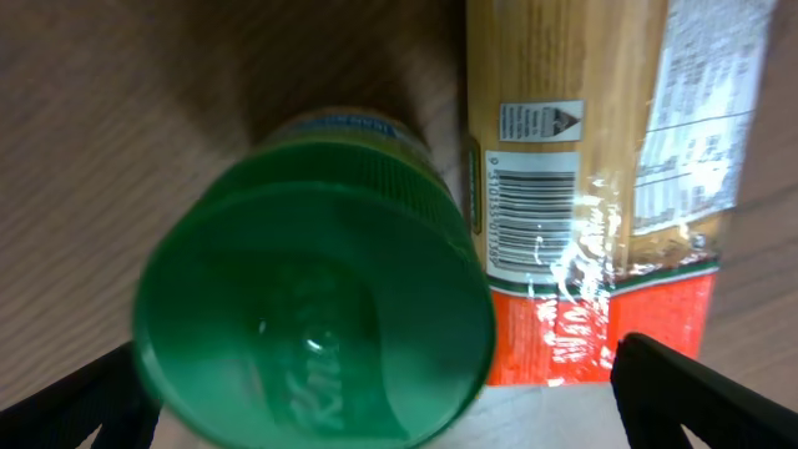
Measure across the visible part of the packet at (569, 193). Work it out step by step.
Actual size ≈ 8.7 cm
Endpoints: (469, 193), (736, 193)
Size in pixels = 736 - 469 = 267 px
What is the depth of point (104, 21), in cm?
12.4
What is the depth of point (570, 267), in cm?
12.8
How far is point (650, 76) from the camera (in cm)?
10.5
